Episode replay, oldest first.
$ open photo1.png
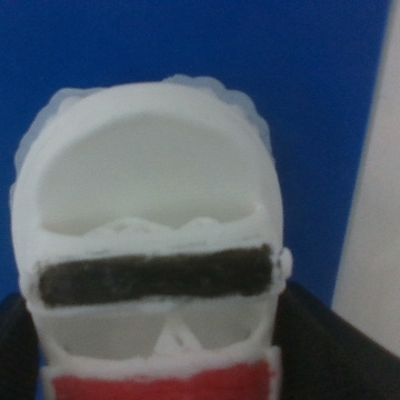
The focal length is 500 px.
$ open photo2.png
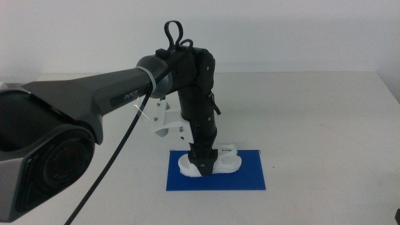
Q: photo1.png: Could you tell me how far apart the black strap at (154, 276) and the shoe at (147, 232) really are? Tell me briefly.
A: Estimated: 8 millimetres.
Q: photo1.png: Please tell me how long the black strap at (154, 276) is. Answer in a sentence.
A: My estimate is 43 millimetres.
